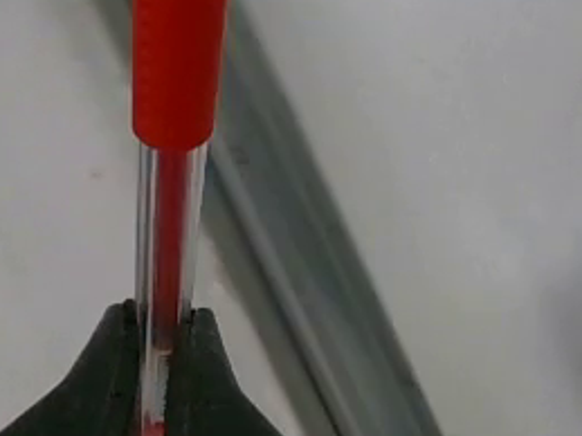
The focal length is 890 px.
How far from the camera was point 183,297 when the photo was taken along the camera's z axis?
131 mm

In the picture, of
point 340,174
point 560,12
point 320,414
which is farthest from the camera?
point 320,414

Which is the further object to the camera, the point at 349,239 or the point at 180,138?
the point at 349,239

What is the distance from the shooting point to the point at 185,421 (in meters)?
0.093

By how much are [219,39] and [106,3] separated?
0.299 m

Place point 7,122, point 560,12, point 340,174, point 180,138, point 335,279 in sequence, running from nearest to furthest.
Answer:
point 180,138
point 560,12
point 340,174
point 335,279
point 7,122

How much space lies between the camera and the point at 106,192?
1.332ft

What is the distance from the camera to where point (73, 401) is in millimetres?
98

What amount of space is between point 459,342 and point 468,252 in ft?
0.122

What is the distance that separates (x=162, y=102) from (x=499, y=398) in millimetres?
266

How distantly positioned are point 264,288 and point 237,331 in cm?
2.3

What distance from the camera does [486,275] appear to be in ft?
1.059

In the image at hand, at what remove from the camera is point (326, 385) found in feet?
1.267

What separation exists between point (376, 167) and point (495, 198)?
45 millimetres

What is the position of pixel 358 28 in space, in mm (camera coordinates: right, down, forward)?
(23, -67, 317)

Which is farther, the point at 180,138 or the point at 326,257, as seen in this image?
the point at 326,257

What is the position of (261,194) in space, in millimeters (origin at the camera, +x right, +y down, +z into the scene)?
(-13, -10, 371)

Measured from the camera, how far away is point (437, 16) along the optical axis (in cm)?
30.1

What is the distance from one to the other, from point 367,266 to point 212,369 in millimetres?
242

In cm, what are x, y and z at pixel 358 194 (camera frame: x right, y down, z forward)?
(2.5, -0.9, 34.1)

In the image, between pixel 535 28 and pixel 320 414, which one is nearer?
pixel 535 28

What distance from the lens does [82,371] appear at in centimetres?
10.9

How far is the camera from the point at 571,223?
0.300 meters
